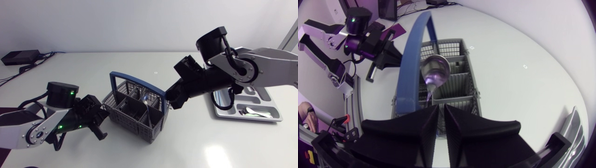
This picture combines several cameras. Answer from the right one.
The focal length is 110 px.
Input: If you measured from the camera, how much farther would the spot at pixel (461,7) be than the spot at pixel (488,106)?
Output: 465 mm
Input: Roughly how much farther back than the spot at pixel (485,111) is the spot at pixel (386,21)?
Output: 561 mm
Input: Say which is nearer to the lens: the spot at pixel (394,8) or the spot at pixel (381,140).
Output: the spot at pixel (381,140)
